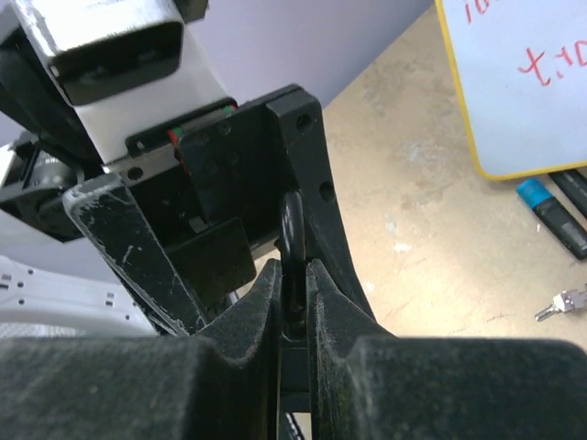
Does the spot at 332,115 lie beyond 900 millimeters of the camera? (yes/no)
No
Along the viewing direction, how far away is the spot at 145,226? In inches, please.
5.9 inches
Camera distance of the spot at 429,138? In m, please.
0.580 meters
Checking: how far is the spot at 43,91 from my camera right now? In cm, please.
18.3 centimeters
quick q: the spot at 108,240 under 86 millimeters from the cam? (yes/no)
No
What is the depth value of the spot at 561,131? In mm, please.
421 millimeters
